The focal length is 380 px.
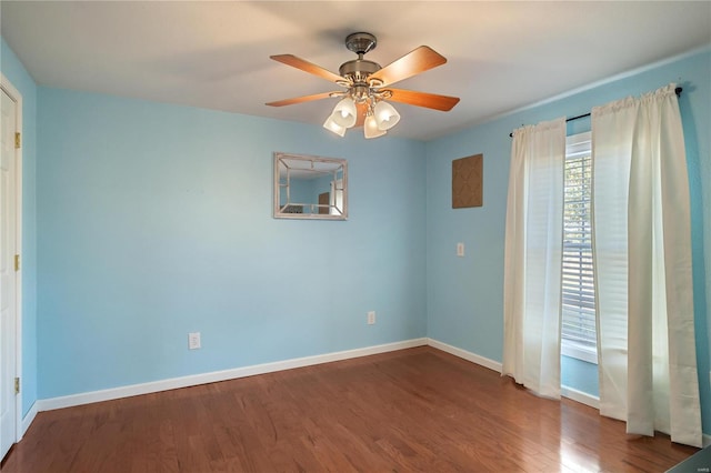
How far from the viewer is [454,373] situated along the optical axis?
3391 millimetres

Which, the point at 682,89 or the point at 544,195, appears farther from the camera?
the point at 544,195

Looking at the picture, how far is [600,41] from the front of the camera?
6.77 ft

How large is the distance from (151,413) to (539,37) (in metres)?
3.34

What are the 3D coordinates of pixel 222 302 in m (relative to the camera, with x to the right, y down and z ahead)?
(-1.12, 0.56, 3.24)

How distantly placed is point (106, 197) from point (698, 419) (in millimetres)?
4045

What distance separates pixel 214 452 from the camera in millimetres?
2180

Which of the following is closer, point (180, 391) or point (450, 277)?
point (180, 391)

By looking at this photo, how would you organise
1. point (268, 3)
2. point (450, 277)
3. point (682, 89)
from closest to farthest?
1. point (268, 3)
2. point (682, 89)
3. point (450, 277)

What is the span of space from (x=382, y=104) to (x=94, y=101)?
221cm

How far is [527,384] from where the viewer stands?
9.89 ft

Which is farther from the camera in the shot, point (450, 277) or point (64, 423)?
point (450, 277)

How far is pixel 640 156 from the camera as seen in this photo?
237 cm

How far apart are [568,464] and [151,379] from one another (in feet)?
9.42

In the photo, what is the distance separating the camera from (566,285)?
9.59 ft

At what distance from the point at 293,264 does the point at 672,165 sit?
9.28 feet

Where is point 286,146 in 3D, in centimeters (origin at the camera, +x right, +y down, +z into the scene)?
(-63, -82, 350)

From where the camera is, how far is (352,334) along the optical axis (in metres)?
3.85

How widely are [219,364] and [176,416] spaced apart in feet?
2.11

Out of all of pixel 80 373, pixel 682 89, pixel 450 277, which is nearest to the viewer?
pixel 682 89

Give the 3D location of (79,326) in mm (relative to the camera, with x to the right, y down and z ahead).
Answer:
(-1989, 652, 2766)

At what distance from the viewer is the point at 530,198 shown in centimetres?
304

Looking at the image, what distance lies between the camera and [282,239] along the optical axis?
349 cm
